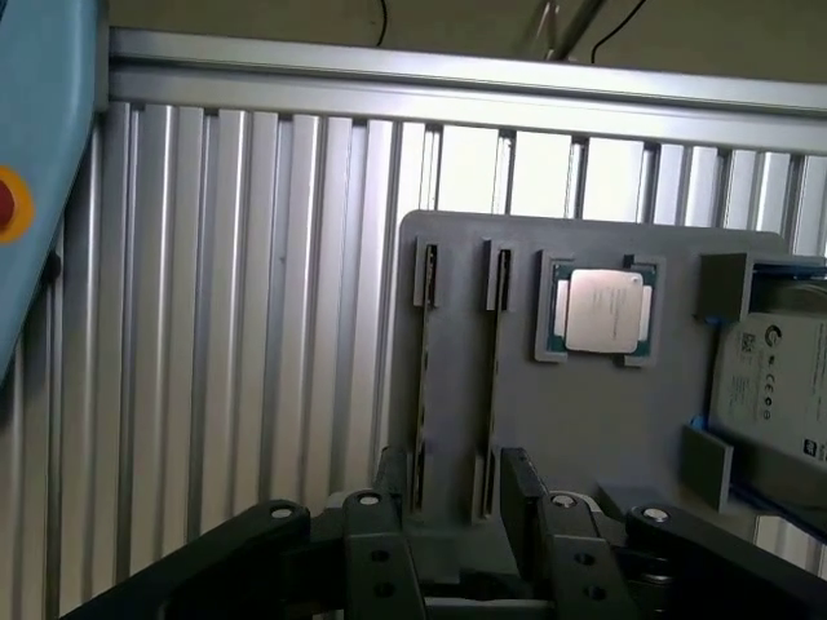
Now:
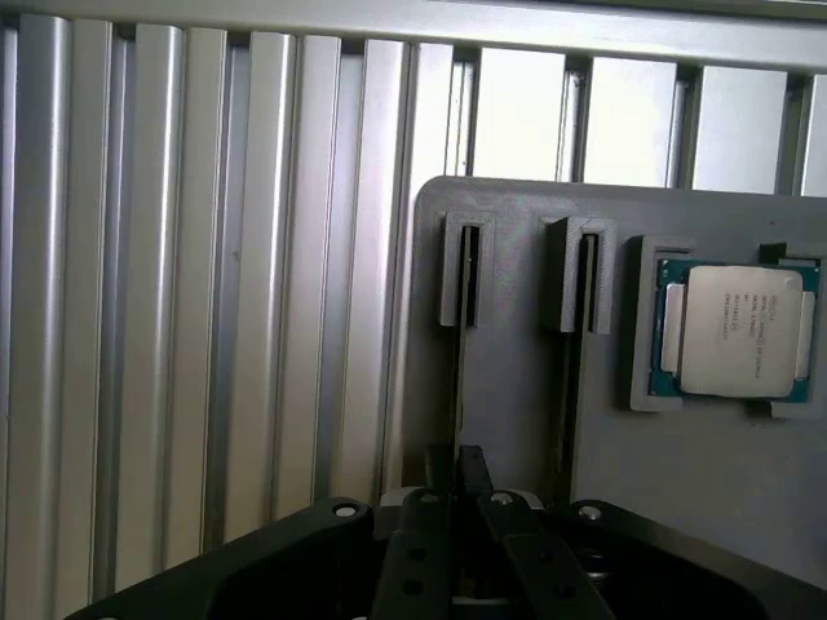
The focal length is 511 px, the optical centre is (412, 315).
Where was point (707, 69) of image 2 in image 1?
[591, 139]
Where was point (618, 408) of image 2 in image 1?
[529, 359]
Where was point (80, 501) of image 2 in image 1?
[181, 420]
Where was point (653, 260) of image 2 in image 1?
[549, 265]
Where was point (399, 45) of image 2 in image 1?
[390, 123]
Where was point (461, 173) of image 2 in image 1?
[430, 207]
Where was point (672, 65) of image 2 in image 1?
[568, 136]
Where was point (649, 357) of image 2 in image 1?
[547, 326]
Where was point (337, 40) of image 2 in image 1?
[349, 120]
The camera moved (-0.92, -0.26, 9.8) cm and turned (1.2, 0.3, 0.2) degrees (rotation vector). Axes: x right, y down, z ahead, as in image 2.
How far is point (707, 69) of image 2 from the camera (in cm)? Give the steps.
Match in image 1: (591, 139)
Lens distortion: small
Corrected for the turn = (591, 139) rotated by (-1.2, -0.3, -0.2) degrees = (586, 151)
Shift in x = 586 - 707 = -121 px
Pixels from centre = 586 - 412 = 174 px
Depth = (focal length * move right - pixels from centre * move ahead) / shift = (511 * (-0.92) - 174 * 9.8) / (-121) = (-470.12 - 1705.2) / (-121) = -2175.32 / (-121) = 18.0 cm
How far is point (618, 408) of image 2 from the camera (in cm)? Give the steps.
Match in image 1: (529, 359)
Lens distortion: small
Corrected for the turn = (529, 359) rotated by (-1.2, -0.3, -0.2) degrees = (527, 369)
Shift in x = 527 - 618 = -91 px
Pixels from centre = 527 - 412 = 115 px
Depth = (focal length * move right - pixels from centre * move ahead) / shift = (511 * (-0.92) - 115 * 9.8) / (-91) = (-470.12 - 1127) / (-91) = -1597.12 / (-91) = 17.6 cm
